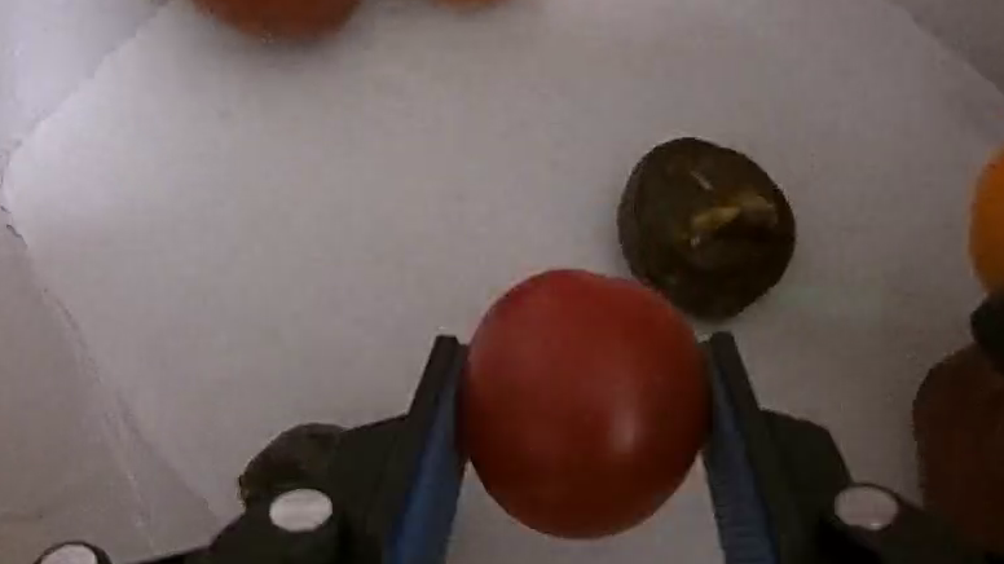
[request] Looking at the gripper camera image, is the red tomato @ column 588, row 408 narrower than 5.9 cm? Return a boolean.
[reply] True
[request] What vertical direction in the picture is the dark round fruit @ column 703, row 215 from the red tomato @ column 588, row 408, up or down?
[reply] Up.
[request] Would you say the dark round fruit @ column 703, row 215 is farther from the viewer than the red tomato @ column 588, row 408, or closer to the viewer?
[reply] Farther.
[request] Would the dark round fruit @ column 703, row 215 have to shift to the right or to the left to be centred horizontally in the shot?
[reply] Left.
